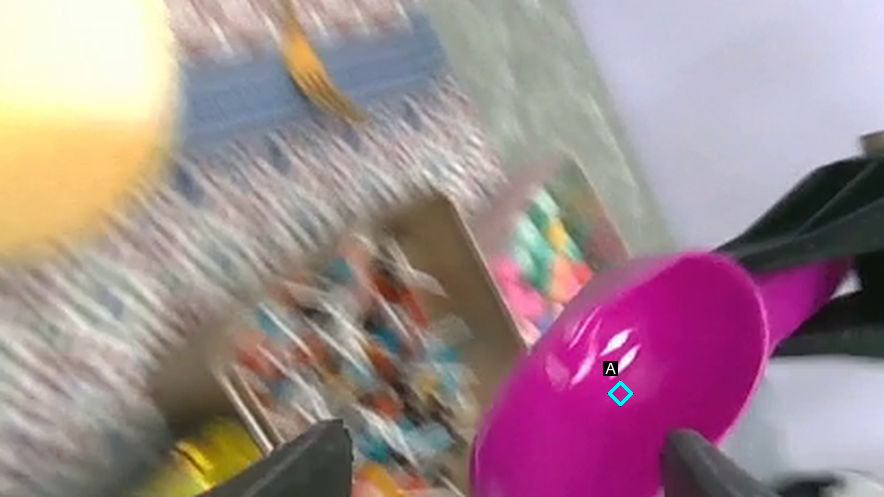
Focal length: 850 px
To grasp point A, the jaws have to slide right.
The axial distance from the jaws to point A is 6.1cm.
